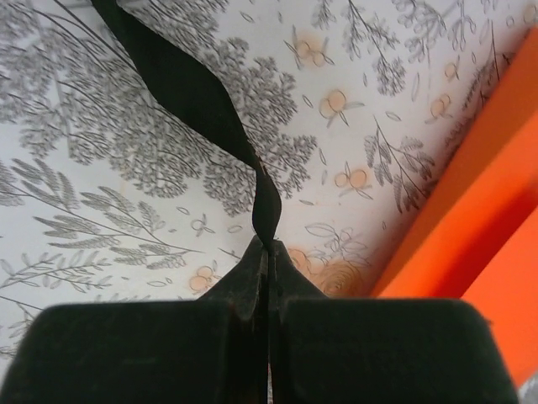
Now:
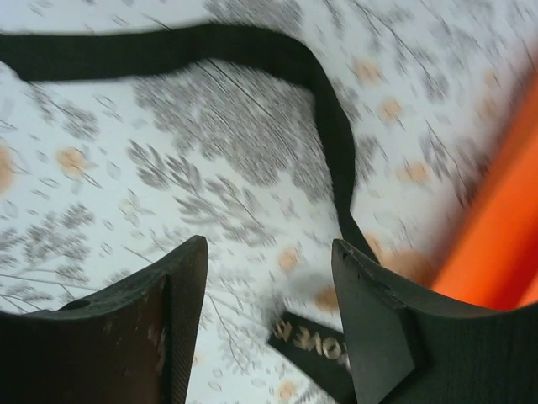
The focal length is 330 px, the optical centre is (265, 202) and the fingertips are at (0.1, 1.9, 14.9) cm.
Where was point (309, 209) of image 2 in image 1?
[227, 221]
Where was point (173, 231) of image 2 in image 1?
[39, 259]
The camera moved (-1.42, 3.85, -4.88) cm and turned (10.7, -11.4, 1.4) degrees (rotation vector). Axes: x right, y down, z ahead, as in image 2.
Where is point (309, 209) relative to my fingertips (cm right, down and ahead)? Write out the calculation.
Match in image 1: (227, 221)
Lens distortion: small
Without the rotation = (227, 221) rotated by (-10.7, 11.4, -1.4) degrees = (294, 284)
Shift in y = 284 − 209 = 75 px
Pixels from centre = 284 − 202 = 82 px
Depth = (focal length × move down − pixels from centre × move ahead) ÷ shift = (330 × 3.85 − 82 × (-4.88)) ÷ 75 = (1270.5 − (-400.16)) ÷ 75 = 1670.66 ÷ 75 = 22.3 cm
Right of the camera = (x − centre x) × depth ÷ focal length = (309 − 265) × 22.3 ÷ 330 = 3.0 cm
Down from the camera = (y − centre y) × depth ÷ focal length = (209 − 202) × 22.3 ÷ 330 = 0.5 cm
From the fingertips = (right, down, depth) − fingertips = (3.0, 0.5, 22.3) − (0.1, 1.9, 14.9) = (2.9, -1.4, 7.4) cm
Would closing now pinch that exact spot? no
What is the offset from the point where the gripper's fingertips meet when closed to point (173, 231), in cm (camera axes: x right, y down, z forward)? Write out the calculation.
Match in image 1: (39, 259)
Lens distortion: small
Without the rotation = (39, 259) rotated by (-10.7, 11.4, -1.4) degrees = (119, 320)
Shift in y = 320 − 231 = 89 px
Pixels from centre = 320 − 202 = 118 px
Depth = (focal length × move down − pixels from centre × move ahead) ÷ shift = (330 × 3.85 − 118 × (-4.88)) ÷ 89 = (1270.5 − (-575.84)) ÷ 89 = 1846.34 ÷ 89 = 20.7 cm
Right of the camera = (x − centre x) × depth ÷ focal length = (173 − 265) × 20.7 ÷ 330 = -5.8 cm
Down from the camera = (y − centre y) × depth ÷ focal length = (231 − 202) × 20.7 ÷ 330 = 1.8 cm
From the fingertips = (right, down, depth) − fingertips = (-5.8, 1.8, 20.7) − (0.1, 1.9, 14.9) = (-5.9, -0.1, 5.8) cm
Would closing now pinch that exact spot? no
